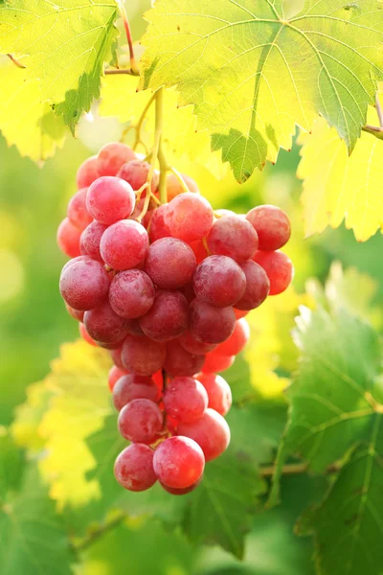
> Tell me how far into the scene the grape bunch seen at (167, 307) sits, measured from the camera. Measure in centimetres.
44.2
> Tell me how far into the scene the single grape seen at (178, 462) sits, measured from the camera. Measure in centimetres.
44.4
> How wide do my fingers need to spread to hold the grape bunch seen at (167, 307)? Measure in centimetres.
10.0
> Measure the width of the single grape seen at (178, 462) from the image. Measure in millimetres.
22
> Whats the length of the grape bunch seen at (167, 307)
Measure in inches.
6.0
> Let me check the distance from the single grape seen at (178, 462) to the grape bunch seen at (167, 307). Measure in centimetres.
6.8
